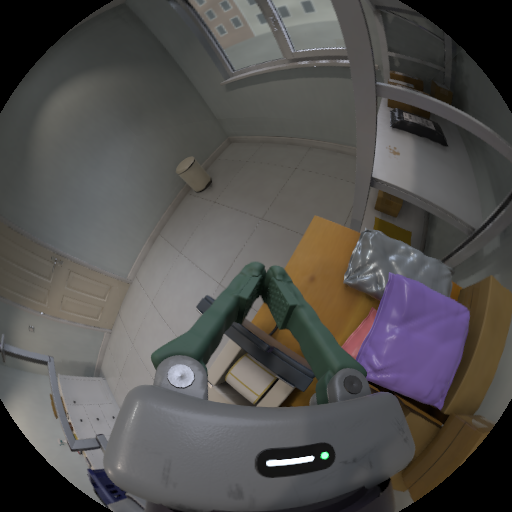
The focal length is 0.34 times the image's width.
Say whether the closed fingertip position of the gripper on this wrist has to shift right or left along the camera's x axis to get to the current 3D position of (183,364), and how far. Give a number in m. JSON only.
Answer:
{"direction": "left", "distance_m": 0.030}

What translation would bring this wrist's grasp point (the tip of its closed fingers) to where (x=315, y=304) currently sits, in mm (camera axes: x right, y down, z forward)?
(104, 71, 169)

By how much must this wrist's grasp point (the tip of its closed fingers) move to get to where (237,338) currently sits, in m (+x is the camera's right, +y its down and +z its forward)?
(-0.021, 0.051, 0.001)

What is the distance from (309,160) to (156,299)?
198.5 centimetres

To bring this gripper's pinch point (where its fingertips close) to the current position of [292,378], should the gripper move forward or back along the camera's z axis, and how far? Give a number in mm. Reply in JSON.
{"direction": "back", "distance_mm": 27}

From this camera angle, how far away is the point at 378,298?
0.247 meters

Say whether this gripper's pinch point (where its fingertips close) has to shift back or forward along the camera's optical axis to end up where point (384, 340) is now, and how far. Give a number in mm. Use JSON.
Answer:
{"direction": "forward", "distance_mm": 20}

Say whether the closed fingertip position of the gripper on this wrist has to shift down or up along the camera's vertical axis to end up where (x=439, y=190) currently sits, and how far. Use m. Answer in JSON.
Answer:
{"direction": "up", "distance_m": 0.192}

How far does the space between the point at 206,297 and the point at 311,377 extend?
11.8 cm

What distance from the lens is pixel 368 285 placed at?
0.255 m

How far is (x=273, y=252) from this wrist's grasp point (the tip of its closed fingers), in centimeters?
109.8

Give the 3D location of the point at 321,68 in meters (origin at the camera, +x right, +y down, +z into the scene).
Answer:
(0.453, -1.297, 0.657)

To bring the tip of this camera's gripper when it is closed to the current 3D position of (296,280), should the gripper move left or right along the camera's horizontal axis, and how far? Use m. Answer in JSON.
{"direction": "right", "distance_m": 0.073}

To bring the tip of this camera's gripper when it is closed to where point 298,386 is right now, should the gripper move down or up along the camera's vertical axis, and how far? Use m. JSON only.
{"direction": "down", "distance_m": 0.078}

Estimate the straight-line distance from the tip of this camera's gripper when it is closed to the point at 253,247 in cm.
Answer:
117.2

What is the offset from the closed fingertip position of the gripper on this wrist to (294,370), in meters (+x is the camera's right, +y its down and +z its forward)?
(0.023, 0.067, -0.024)

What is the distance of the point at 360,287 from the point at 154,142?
2.046m

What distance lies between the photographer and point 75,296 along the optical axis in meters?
1.193

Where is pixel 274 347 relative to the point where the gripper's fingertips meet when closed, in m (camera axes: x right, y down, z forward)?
(0.009, 0.054, -0.010)

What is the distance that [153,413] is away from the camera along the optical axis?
0.077ft
